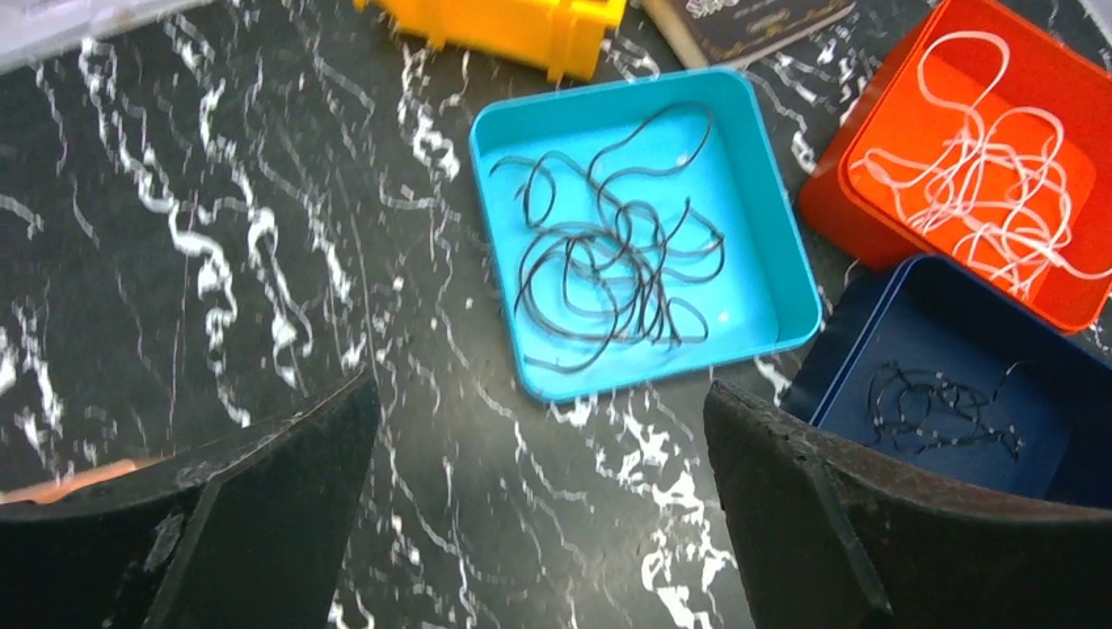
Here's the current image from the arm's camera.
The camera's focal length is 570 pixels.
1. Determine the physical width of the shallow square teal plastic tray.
7.4 in
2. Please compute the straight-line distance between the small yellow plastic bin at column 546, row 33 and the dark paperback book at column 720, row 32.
5.5 in
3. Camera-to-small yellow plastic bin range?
14.6 in
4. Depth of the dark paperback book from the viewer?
16.4 in
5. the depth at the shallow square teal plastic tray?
15.3 in
